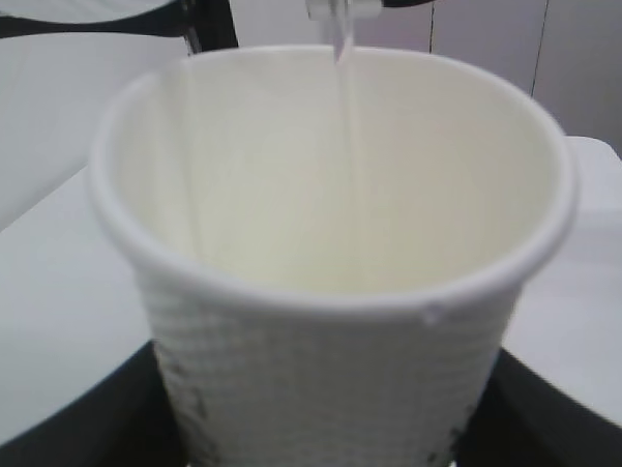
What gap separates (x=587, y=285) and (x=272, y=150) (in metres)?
0.329

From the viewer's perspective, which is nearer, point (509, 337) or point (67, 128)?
point (509, 337)

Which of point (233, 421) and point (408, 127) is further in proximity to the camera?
point (408, 127)

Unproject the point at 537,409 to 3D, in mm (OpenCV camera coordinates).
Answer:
(35, 27, 79)

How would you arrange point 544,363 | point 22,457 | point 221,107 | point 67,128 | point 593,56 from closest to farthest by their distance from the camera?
point 22,457 → point 221,107 → point 544,363 → point 67,128 → point 593,56

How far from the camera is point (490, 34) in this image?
5.956ft

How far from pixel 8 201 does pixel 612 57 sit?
1867 millimetres

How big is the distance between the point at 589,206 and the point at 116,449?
0.477 meters

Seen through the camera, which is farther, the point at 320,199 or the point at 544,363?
the point at 544,363

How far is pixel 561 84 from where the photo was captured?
5.947 feet

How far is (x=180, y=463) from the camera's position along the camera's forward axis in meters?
0.104

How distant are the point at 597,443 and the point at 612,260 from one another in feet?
1.233

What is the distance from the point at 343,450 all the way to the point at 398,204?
0.213ft

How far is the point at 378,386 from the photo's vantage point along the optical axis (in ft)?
0.219

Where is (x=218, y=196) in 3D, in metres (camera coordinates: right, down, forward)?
(-0.022, -0.009, 0.120)

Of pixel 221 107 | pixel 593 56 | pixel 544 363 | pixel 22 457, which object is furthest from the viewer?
pixel 593 56

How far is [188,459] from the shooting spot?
10.4 cm

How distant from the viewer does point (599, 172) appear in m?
0.511

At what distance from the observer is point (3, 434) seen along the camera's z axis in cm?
29.3

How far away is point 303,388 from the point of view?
6.6cm

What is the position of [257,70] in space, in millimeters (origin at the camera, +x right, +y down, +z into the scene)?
(-12, -36, 112)

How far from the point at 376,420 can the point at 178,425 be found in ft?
0.150

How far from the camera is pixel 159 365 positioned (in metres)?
0.093
